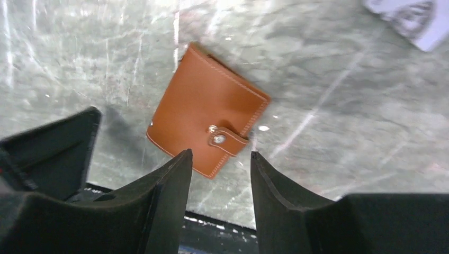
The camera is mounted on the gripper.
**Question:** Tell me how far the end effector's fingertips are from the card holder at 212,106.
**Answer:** ~0.056m.

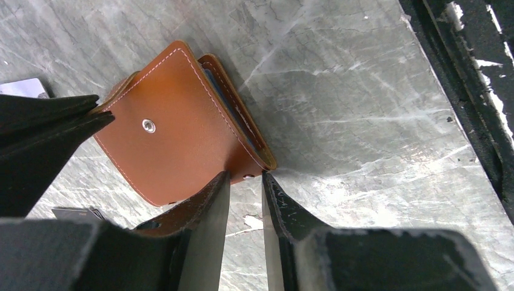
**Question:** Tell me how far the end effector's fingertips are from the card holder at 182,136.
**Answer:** ~0.043m.

